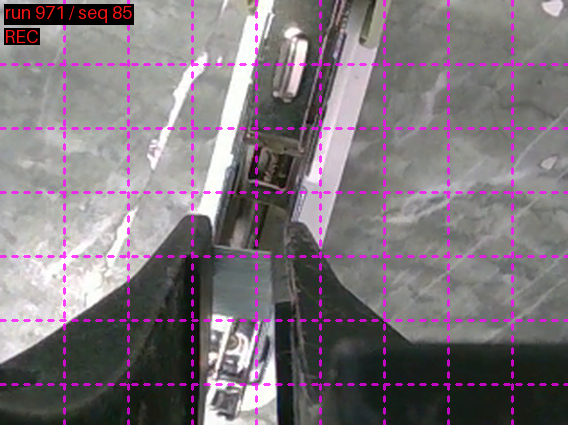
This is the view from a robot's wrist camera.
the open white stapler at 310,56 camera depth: 141 mm
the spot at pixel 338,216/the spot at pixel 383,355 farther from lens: the spot at pixel 338,216
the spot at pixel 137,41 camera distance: 184 mm
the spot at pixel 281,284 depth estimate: 118 mm
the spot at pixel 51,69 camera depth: 187 mm
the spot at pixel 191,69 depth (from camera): 184 mm
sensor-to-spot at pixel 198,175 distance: 189 mm
